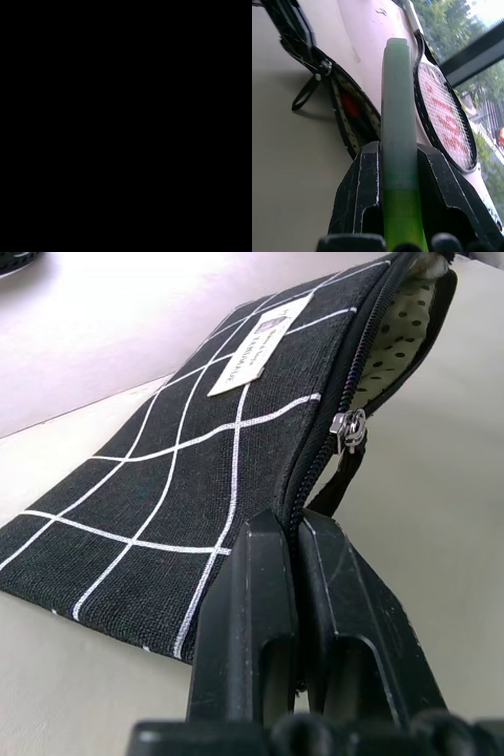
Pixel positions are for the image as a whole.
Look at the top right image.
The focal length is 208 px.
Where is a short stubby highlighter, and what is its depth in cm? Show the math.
Position in the image: (398, 132)
Endpoints: (380, 147), (416, 144)
Size in pixels = √((416 − 380)² + (147 − 144)²) = 36 px
Real size ≈ 1.5 cm
Depth = focal length × real size ÷ size in pixels = 208 × 1.5 ÷ 36 = 8.7 cm
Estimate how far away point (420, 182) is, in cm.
7.9
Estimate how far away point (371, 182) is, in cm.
6.5
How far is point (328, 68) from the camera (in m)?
0.215
